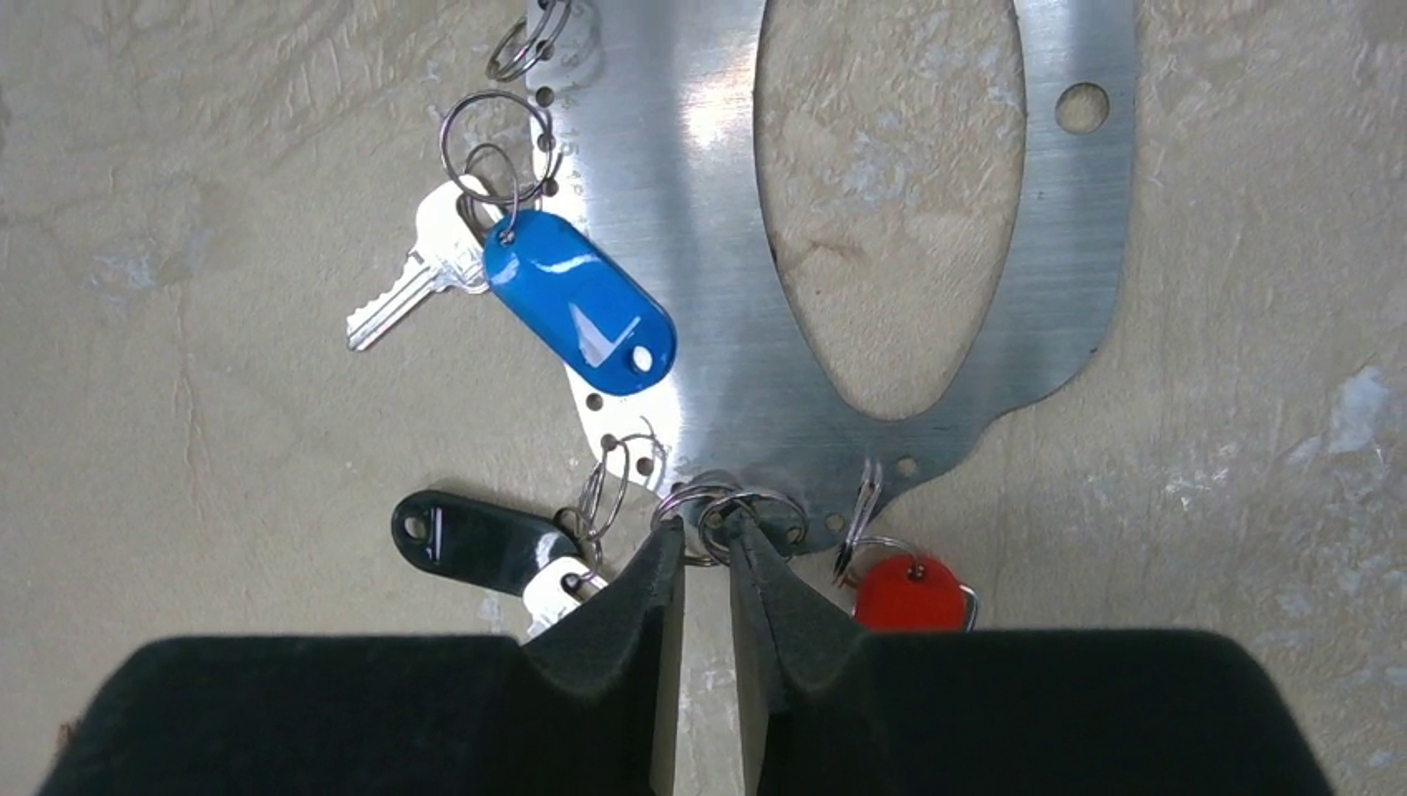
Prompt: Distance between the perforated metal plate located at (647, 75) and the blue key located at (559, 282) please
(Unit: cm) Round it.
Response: 5 cm

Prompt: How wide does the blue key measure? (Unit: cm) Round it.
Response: 2 cm

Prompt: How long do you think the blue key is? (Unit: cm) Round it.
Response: 5 cm

